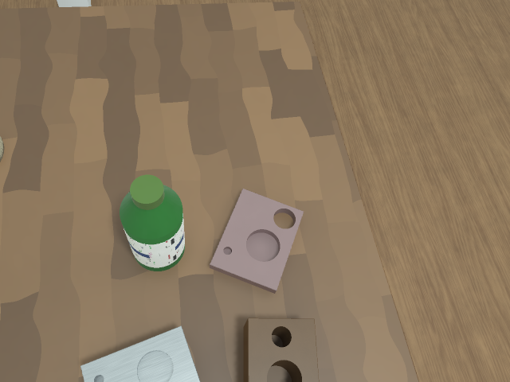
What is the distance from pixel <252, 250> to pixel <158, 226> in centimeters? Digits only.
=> 15.5
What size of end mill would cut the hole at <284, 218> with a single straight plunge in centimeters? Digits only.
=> 2.8
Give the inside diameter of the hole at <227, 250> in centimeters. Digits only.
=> 1.0
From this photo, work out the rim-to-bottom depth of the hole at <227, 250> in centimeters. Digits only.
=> 0.7
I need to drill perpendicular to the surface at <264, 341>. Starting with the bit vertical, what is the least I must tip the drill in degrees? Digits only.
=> 0
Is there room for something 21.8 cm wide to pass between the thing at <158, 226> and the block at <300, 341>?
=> No.
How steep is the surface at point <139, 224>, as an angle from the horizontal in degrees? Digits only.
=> 59
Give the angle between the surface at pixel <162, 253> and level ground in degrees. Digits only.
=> 90
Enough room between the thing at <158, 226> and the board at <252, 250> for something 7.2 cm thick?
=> No.
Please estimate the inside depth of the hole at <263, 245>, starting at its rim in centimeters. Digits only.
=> 1.1
